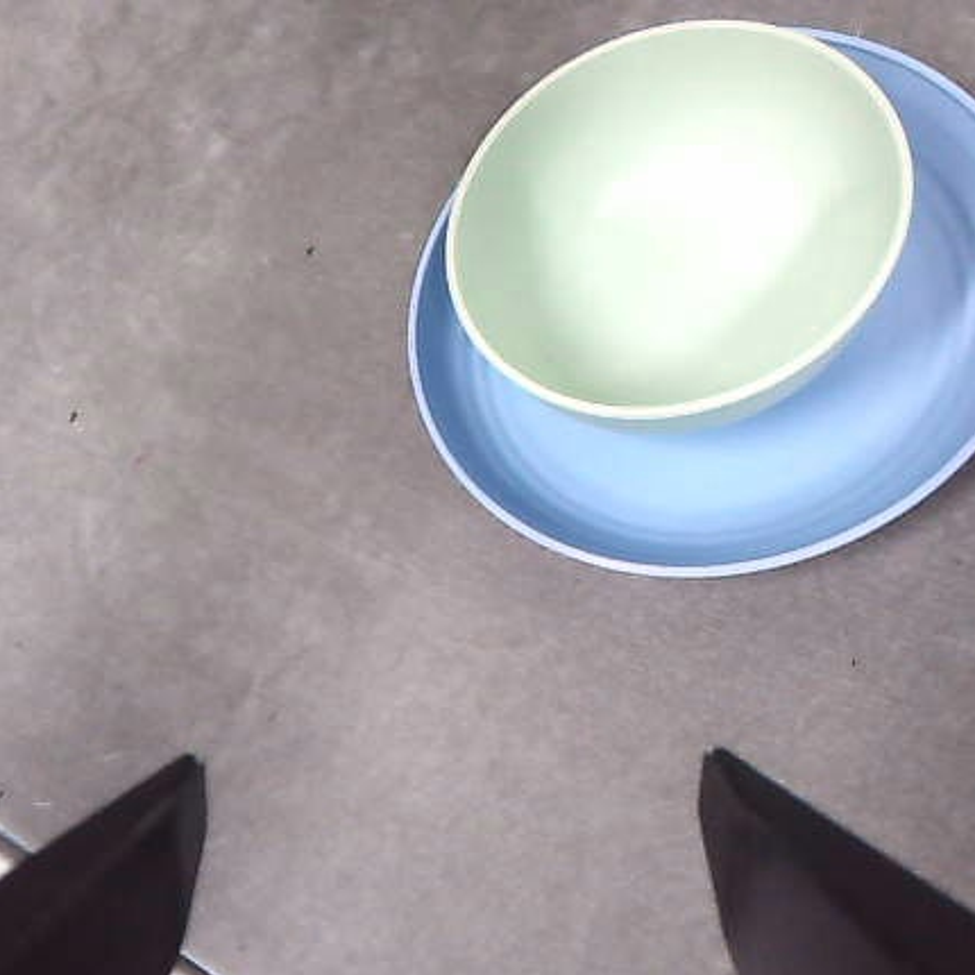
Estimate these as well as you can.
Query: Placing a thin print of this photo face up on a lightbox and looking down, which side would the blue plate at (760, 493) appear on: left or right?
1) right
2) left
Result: 1) right
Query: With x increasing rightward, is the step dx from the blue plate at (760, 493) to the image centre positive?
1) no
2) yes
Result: 1) no
